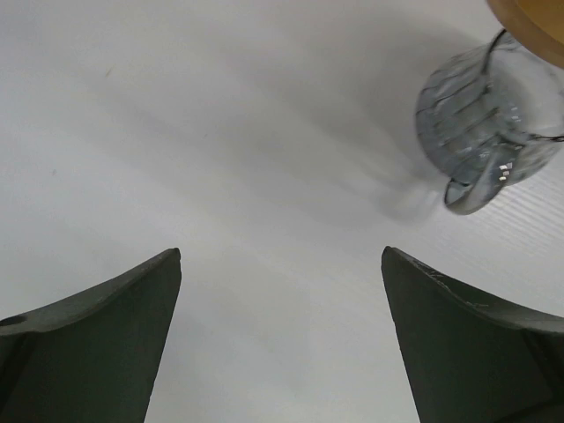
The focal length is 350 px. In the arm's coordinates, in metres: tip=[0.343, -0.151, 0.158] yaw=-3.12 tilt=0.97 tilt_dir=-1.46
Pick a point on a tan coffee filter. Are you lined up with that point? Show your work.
Tan coffee filter: pixel (533, 21)
Spot straight below the gripper: (303, 249)
Gap right in the image ≈ 0.109 m
Gap up in the image ≈ 0.101 m
Image right, in the arm's axes = (cos(yaw), sin(yaw)) = (cos(-3.12), sin(-3.12)) = (-1.000, -0.022)
Image up, in the arm's axes = (-sin(yaw), cos(yaw)) = (0.022, -1.000)
Move = gap right · image right + gap up · image up = 0.109 · (-1.000, -0.022) + 0.101 · (0.022, -1.000) = (-0.107, -0.103) m
Goal = tip + move = (0.343, -0.151) + (-0.107, -0.103) = (0.236, -0.254) m
Distance to move = √((-0.107)² + (-0.103)²) = 0.149 m
Lined up (within 0.02 m)? 0.149 ≥ 0.02, so no
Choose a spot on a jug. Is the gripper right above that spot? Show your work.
Jug: pixel (482, 107)
Spot straight below the gripper: (303, 249)
Gap right in the image ≈ 0.142 m
Gap up in the image ≈ 0.111 m
Image right, in the arm's axes = (cos(yaw), sin(yaw)) = (cos(-3.12), sin(-3.12)) = (-1.000, -0.022)
Image up, in the arm's axes = (-sin(yaw), cos(yaw)) = (0.022, -1.000)
Move = gap right · image right + gap up · image up = 0.142 · (-1.000, -0.022) + 0.111 · (0.022, -1.000) = (-0.140, -0.114) m
Goal = tip + move = (0.343, -0.151) + (-0.140, -0.114) = (0.203, -0.265) m
Distance to move = √((-0.140)² + (-0.114)²) = 0.181 m
Lined up (within 0.02 m)? 0.181 ≥ 0.02, so no
